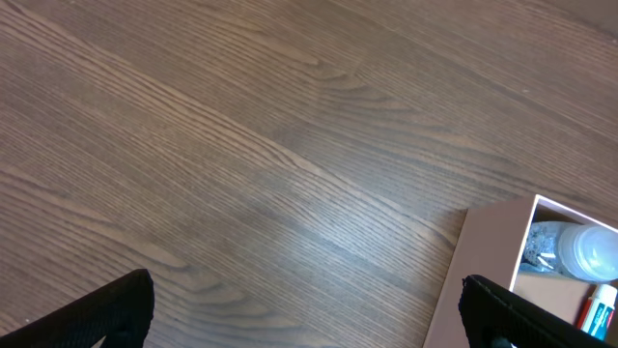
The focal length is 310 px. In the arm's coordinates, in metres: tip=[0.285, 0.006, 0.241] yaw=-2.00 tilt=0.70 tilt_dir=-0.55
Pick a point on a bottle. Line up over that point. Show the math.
Bottle: at (570, 249)
Where the gripper would land: (284, 261)
Offset right in the picture ≈ 0.217 m
Offset up in the picture ≈ 0.013 m
Picture right, in the arm's axes = (cos(yaw), sin(yaw)) = (cos(-2.00), sin(-2.00)) = (-0.416, -0.909)
Picture up, in the arm's axes = (-sin(yaw), cos(yaw)) = (0.909, -0.416)
Move = offset right · picture right + offset up · picture up = 0.217 · (-0.416, -0.909) + 0.013 · (0.909, -0.416) = (-0.078, -0.203) m
New position = tip + move = (0.285, 0.006) + (-0.078, -0.203) = (0.207, -0.197) m
Length of the move = √((-0.078)² + (-0.203)²) = 0.217 m
Lined up before moving (within 0.02 m)? 0.217 ≥ 0.02, so no
